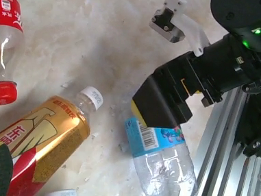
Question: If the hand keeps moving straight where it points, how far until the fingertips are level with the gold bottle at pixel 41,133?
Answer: About 137 mm, forward only.

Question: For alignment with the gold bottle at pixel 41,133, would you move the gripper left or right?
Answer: Looks like left.

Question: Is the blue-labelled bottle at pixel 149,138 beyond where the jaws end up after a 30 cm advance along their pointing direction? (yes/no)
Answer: no

